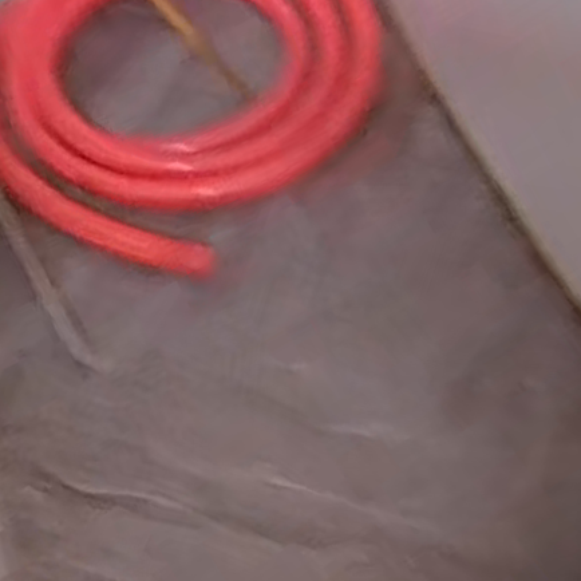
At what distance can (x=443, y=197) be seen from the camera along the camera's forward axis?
84.4cm

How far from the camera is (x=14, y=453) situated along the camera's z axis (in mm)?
712

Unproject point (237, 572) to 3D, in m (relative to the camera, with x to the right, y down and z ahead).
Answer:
(-0.036, 0.194, 0.649)

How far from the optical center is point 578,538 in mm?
651

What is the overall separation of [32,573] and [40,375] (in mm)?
153

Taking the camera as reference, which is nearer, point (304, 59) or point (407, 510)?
point (407, 510)

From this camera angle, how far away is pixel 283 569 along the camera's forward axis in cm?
64.5

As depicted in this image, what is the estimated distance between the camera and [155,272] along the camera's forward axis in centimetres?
78.3

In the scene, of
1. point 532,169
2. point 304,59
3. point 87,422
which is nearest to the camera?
point 87,422

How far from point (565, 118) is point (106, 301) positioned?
401mm

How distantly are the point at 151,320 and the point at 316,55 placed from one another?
0.323m

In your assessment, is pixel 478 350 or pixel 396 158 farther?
pixel 396 158

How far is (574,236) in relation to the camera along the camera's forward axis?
0.832 m

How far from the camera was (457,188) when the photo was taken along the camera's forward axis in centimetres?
84.1

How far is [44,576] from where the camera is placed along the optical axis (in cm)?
65.3

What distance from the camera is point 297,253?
80.7 cm

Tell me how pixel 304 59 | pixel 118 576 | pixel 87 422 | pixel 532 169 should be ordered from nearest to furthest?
pixel 118 576 < pixel 87 422 < pixel 532 169 < pixel 304 59

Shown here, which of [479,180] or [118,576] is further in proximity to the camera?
[479,180]

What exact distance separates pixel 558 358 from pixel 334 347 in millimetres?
176

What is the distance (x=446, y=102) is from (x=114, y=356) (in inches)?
15.58

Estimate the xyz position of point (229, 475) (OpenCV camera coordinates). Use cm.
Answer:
(-4.5, 13.6, 69.0)

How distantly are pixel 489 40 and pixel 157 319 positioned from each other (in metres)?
0.358

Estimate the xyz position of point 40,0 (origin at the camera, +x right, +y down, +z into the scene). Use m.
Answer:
(-0.243, -0.282, 0.913)
